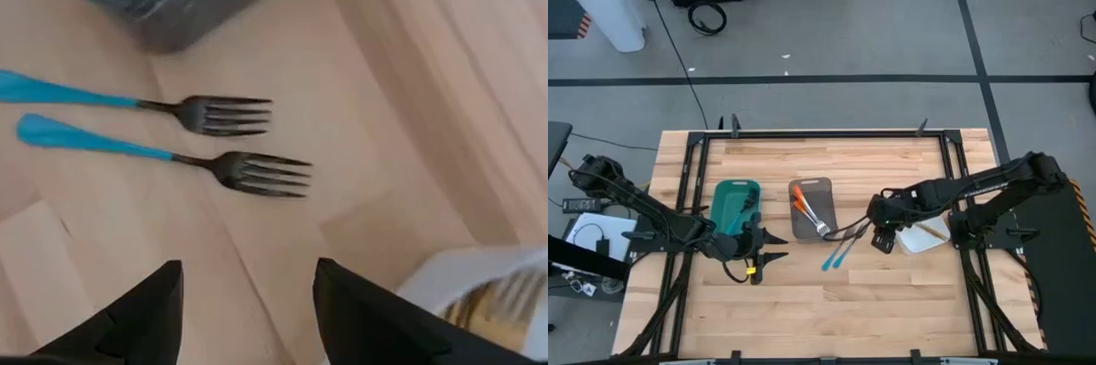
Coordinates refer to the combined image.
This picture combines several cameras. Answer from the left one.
<question>How far forward, along the gripper's axis, is the gold utensil at <492, 303> from the tips of the jaws?
A. 6.8 centimeters
B. 4.6 centimeters
C. 9.9 centimeters</question>
<answer>A</answer>
<question>Which way must you shift to be aligned with the gold utensil at <492, 303>: left or right?
A. right
B. left</question>
<answer>A</answer>
<question>From the end effector's own viewpoint, up or down to point at the gold utensil at <492, 303>?
A. up
B. down</question>
<answer>B</answer>
